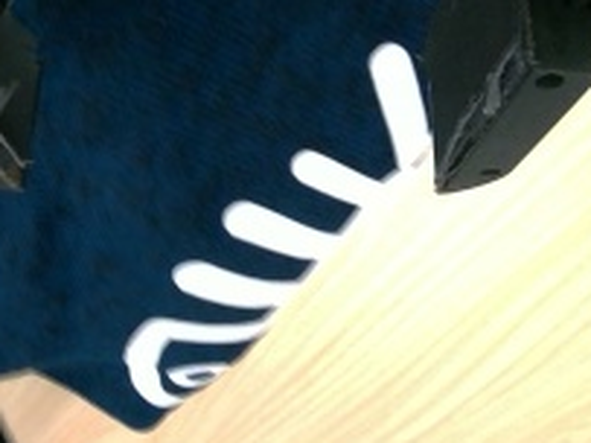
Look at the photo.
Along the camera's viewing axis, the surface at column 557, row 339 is 27 cm out.
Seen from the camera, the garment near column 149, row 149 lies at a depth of 15 cm.
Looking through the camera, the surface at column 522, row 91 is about 7 cm away.
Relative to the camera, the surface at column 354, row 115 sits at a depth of 15 cm.
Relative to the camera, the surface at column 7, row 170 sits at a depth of 9 cm.
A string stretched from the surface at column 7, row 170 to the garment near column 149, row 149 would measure 5 cm.
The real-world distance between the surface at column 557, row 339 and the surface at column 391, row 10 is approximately 18 cm.
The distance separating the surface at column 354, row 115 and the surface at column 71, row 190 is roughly 7 cm.
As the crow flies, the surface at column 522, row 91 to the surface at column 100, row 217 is 11 cm.
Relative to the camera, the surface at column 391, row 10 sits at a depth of 14 cm.
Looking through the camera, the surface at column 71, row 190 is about 15 cm away.
